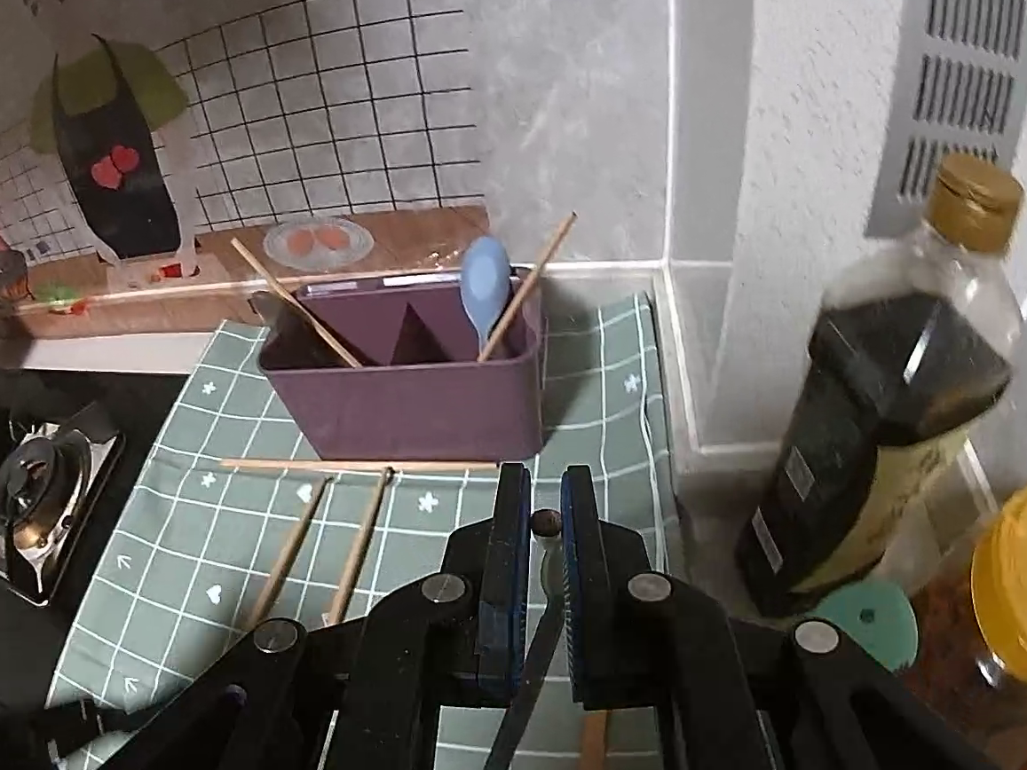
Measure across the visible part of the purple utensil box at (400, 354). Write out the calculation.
Real span ≈ 12.6 cm
Opposite edges: (400, 460), (401, 284)
Span in pixels = √((401 - 400)² + (460 - 284)²) = 176 px
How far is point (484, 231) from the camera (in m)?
0.453
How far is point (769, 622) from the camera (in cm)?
27.9
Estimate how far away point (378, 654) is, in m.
0.064
